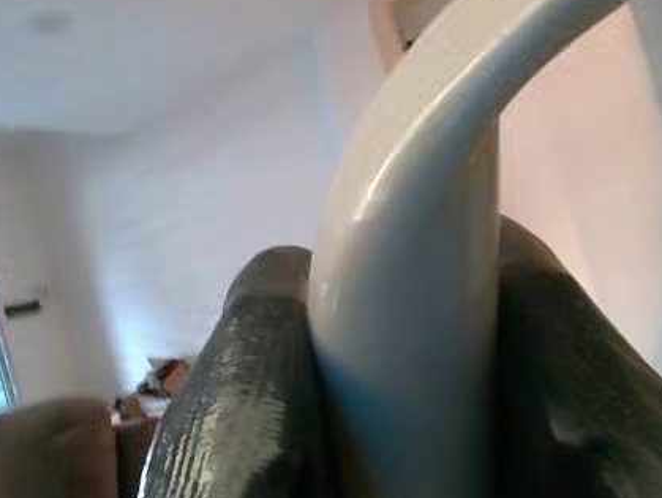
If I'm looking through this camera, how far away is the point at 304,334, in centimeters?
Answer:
Close to 7 centimeters.
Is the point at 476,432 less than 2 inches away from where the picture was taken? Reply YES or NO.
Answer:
NO
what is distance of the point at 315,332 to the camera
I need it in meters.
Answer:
0.07 meters from the camera.
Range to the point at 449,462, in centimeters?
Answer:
Depth: 7 centimeters.
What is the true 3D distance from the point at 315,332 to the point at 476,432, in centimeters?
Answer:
It comes to 2 centimeters.
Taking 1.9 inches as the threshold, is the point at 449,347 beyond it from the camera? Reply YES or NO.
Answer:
YES
